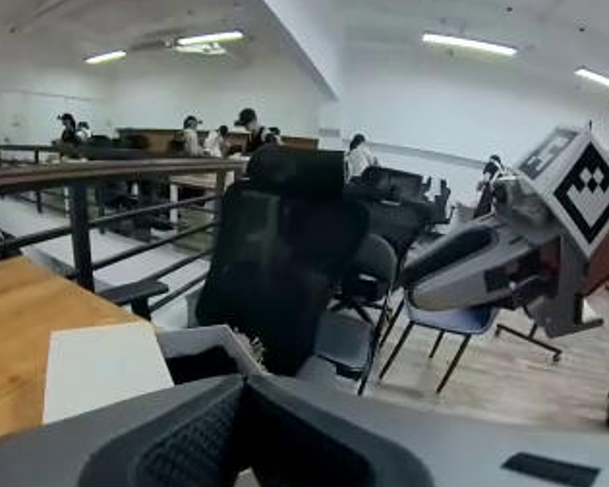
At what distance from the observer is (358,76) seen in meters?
4.374

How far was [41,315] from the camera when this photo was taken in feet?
1.324

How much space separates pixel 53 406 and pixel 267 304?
0.705 meters

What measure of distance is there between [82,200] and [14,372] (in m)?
0.746

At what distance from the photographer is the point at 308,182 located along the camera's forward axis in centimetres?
90.8

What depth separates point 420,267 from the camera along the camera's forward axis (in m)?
0.286

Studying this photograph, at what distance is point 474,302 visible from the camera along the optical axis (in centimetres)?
22.7

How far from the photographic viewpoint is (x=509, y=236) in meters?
0.225

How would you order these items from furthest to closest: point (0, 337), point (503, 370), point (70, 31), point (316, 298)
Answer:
point (70, 31) → point (503, 370) → point (316, 298) → point (0, 337)

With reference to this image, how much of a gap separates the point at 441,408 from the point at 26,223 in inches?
168.44

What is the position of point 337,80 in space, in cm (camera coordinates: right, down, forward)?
(56.1, -243.9, 408.1)

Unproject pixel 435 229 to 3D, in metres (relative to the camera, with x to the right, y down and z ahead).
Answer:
(2.307, -0.242, 5.051)

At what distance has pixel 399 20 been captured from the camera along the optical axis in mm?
3482

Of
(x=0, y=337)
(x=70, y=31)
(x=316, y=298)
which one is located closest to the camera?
(x=0, y=337)

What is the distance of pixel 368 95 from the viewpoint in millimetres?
4466

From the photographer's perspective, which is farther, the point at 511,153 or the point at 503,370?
the point at 511,153

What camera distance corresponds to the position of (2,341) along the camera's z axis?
313 mm

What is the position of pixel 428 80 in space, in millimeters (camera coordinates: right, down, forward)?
(2038, -2538, 4220)

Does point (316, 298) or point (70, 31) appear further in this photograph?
point (70, 31)

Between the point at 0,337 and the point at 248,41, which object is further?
the point at 248,41

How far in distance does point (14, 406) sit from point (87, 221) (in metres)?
0.820

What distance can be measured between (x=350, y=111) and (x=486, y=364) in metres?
4.113

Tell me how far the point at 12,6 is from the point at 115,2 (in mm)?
1766
